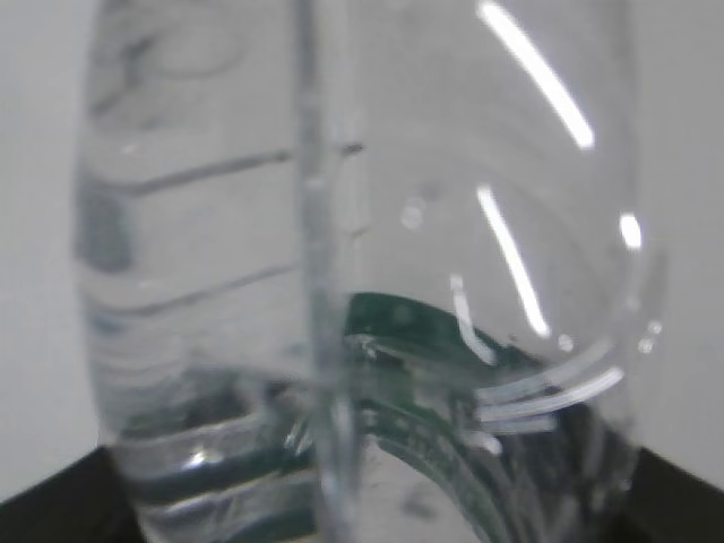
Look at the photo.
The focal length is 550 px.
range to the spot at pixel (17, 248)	0.352 metres
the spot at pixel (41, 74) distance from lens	0.385 metres
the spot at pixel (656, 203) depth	0.325 metres
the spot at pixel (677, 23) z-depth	0.313 metres
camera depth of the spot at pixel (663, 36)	0.321 metres
